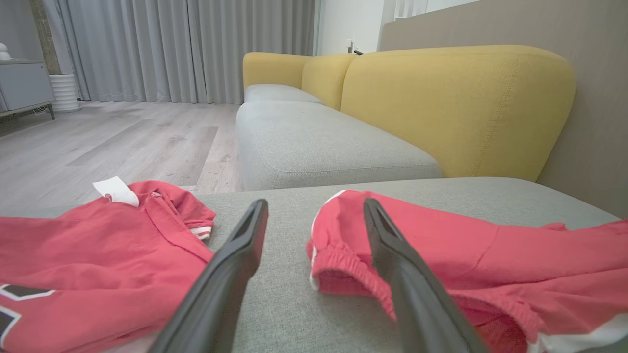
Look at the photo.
need distance the yellow backrest at (457, 107) to the spot at pixel (88, 147)
(in cm) Format: JSON
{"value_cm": 203.2}
Along the viewing direction, how far away is the yellow backrest at (457, 107) (cm)? Format: JSON
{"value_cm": 72.3}
The spot at pixel (533, 87) to the spot at pixel (291, 26), how far (cm)? Format: JSON
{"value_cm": 331.8}
depth check: the spot at pixel (88, 147) vs the spot at pixel (226, 66), which is farther
Format: JSON
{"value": "spot at pixel (226, 66)"}
